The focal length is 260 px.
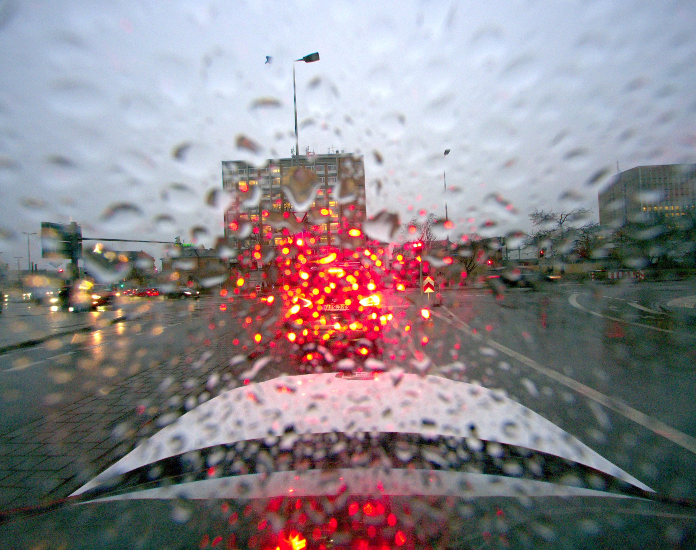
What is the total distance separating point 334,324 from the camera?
15.7ft

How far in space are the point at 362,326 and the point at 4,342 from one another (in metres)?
10.9

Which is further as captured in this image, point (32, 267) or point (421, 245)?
point (32, 267)

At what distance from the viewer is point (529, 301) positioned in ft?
40.7

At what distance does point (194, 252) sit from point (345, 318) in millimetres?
60335

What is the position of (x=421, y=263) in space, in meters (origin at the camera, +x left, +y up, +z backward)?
(-3.31, 0.49, -12.55)

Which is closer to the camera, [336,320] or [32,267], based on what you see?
[336,320]

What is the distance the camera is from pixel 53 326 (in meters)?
11.0

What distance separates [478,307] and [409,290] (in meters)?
3.13

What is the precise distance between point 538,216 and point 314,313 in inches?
2102

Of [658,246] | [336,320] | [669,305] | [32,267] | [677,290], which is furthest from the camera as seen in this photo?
[32,267]

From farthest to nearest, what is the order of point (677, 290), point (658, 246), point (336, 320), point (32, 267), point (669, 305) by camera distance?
point (32, 267), point (658, 246), point (677, 290), point (669, 305), point (336, 320)

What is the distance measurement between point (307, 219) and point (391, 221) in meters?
5.41

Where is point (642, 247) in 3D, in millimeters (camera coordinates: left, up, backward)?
(-60928, 5366, -54796)

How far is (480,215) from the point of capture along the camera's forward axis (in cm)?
1153

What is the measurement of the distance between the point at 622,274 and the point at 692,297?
1481 centimetres

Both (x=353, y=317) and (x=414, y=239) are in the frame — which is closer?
(x=353, y=317)

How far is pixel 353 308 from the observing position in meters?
4.85

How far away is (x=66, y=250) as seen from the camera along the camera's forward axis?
58.6ft

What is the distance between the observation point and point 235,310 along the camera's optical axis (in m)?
28.0

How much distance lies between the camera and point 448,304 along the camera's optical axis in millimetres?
12114

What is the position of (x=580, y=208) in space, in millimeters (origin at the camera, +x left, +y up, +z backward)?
(-37595, 10550, -43067)

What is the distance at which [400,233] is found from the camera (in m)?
15.8
